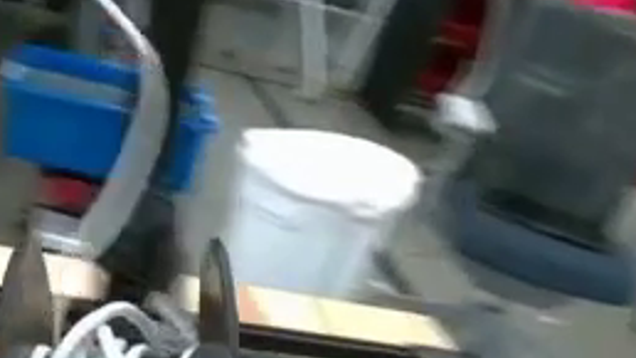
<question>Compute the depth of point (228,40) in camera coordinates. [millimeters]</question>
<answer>approximately 5384 millimeters</answer>
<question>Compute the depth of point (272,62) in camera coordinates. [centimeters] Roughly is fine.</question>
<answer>approximately 528 centimeters</answer>
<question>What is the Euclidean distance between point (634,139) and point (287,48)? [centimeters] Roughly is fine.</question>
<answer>approximately 324 centimeters</answer>
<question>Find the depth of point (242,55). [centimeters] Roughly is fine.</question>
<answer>approximately 527 centimeters</answer>
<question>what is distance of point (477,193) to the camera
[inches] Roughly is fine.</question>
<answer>approximately 96 inches</answer>
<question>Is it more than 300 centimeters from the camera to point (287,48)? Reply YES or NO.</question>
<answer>YES</answer>
